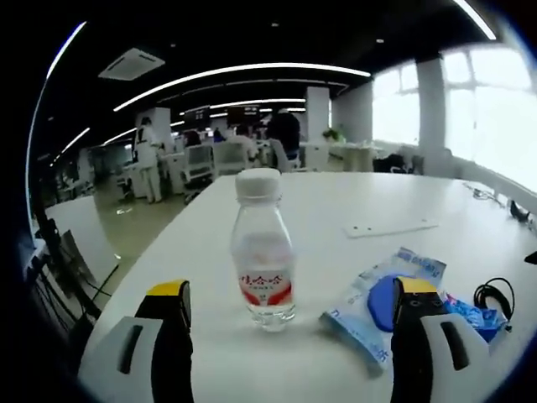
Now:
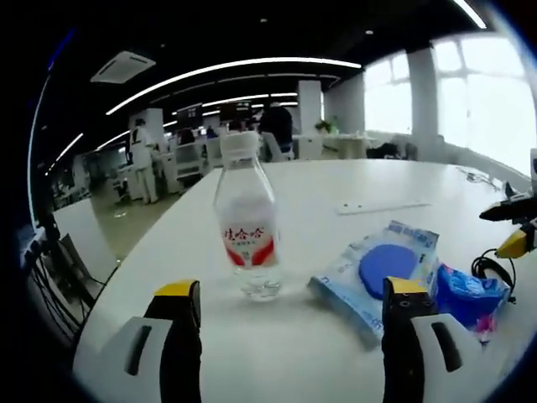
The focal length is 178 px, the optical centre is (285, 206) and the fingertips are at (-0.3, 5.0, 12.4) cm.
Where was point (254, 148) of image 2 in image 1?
[275, 193]
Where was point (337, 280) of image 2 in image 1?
[347, 312]
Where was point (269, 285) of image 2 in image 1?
[281, 317]
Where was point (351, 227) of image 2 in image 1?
[361, 251]
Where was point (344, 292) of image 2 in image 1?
[353, 325]
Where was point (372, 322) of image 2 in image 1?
[378, 354]
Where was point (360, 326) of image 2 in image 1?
[367, 358]
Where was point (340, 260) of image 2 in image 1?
[350, 291]
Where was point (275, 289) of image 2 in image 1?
[287, 320]
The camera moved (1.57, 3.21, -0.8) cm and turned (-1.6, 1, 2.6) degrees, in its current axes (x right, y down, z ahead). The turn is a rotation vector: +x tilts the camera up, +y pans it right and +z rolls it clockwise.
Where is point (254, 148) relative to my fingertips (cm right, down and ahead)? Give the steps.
Same point in image 1: (275, 193)
Lens distortion: too large to triangulate
Estimated depth: about 13.4 cm
Right of the camera: about -2.4 cm
Down from the camera: about -4.6 cm
Offset = (right, down, depth) - fingertips = (-2.4, -4.6, 13.4) - (-0.3, 5.0, 12.4) = (-2.1, -9.6, 1.0) cm
Is that point where the fingertips would close? no
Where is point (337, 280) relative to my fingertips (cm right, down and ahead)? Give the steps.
Same point in image 1: (347, 312)
Lens distortion: too large to triangulate
Estimated depth: about 19.0 cm
Right of the camera: about 6.1 cm
Down from the camera: about 8.8 cm
Offset = (right, down, depth) - fingertips = (6.1, 8.8, 19.0) - (-0.3, 5.0, 12.4) = (6.4, 3.8, 6.6) cm
Is that point where the fingertips would close? no
